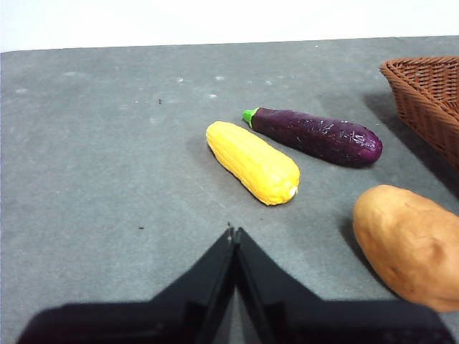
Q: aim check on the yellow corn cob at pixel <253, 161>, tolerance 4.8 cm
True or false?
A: True
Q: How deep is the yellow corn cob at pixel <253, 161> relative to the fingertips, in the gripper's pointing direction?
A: Looks like 15.6 cm.
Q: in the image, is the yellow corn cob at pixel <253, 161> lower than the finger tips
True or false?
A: False.
